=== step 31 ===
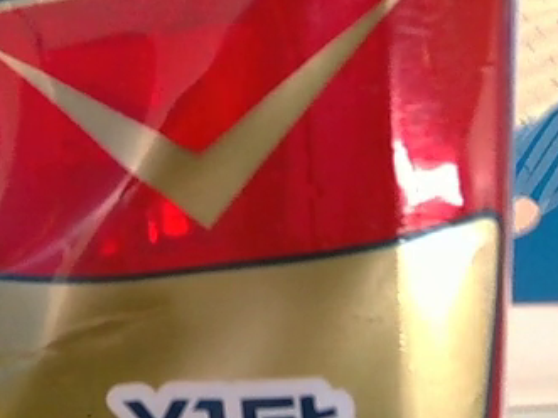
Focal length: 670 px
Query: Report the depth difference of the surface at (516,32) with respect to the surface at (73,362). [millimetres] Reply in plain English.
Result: The distance from the camera to the surface at (516,32) exceeds that to the surface at (73,362) by 308mm.
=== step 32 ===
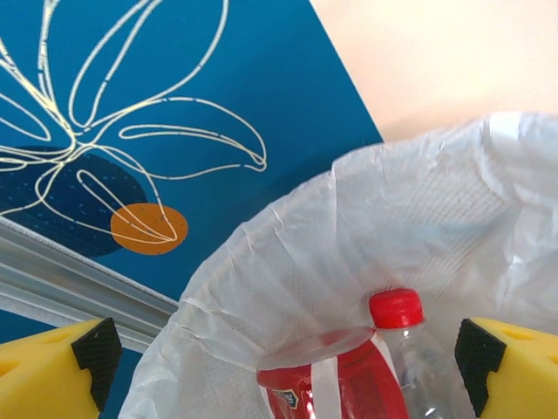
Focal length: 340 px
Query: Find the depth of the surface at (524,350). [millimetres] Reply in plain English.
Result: The camera is separated from the surface at (524,350) by 71mm.
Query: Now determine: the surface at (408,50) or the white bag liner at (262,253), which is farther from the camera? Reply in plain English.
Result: Between the surface at (408,50) and the white bag liner at (262,253), the object deeper in the scene is the surface at (408,50).
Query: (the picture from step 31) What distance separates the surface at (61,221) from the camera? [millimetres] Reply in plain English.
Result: The surface at (61,221) appears at a camera distance of 56mm.
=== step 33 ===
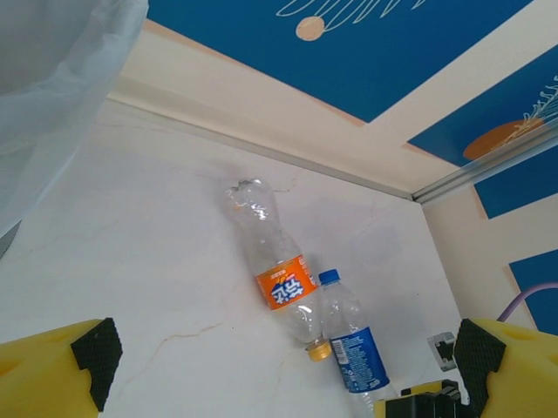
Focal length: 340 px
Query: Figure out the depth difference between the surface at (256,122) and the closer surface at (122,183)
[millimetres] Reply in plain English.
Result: The surface at (256,122) is farther from the camera than the surface at (122,183) by 153mm.
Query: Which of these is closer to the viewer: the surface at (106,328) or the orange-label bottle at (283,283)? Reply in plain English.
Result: Of the surface at (106,328) and the orange-label bottle at (283,283), nearest the camera position is the surface at (106,328).
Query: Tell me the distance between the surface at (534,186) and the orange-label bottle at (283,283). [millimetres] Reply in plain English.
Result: The distance of the surface at (534,186) from the orange-label bottle at (283,283) is about 669mm.
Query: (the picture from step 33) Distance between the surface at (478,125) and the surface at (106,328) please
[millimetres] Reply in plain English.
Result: The direct distance between the surface at (478,125) and the surface at (106,328) works out to 771mm.
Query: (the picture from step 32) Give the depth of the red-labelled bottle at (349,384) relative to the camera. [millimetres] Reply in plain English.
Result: Relative to the camera, the red-labelled bottle at (349,384) sits at a depth of 153mm.
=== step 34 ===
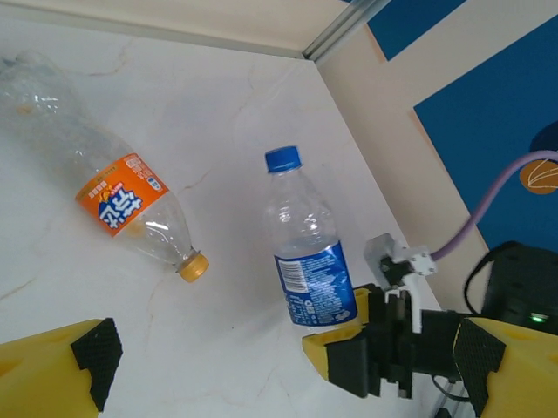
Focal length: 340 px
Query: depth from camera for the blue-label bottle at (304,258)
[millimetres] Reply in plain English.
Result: The blue-label bottle at (304,258) is at a depth of 303mm.
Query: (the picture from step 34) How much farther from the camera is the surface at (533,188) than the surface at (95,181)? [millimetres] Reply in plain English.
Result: From the camera, the surface at (533,188) is more distant than the surface at (95,181) by 311mm.
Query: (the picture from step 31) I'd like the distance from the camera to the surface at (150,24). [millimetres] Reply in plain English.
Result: The surface at (150,24) sits 57mm from the camera.
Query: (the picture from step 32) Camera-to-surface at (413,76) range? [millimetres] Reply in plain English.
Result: The surface at (413,76) appears at a camera distance of 219mm.
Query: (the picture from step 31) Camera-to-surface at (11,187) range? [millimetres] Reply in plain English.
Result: The surface at (11,187) lies at roughly 56mm from the camera.
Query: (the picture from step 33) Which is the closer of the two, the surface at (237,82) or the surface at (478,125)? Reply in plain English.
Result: Of the surface at (237,82) and the surface at (478,125), the one in front from the camera's view is the surface at (237,82).
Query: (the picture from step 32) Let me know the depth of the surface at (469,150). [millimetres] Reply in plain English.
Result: The camera is separated from the surface at (469,150) by 132mm.
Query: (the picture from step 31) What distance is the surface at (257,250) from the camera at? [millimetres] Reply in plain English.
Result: The surface at (257,250) has a depth from the camera of 58mm.
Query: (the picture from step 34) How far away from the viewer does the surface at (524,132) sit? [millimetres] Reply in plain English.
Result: The camera is separated from the surface at (524,132) by 595mm.
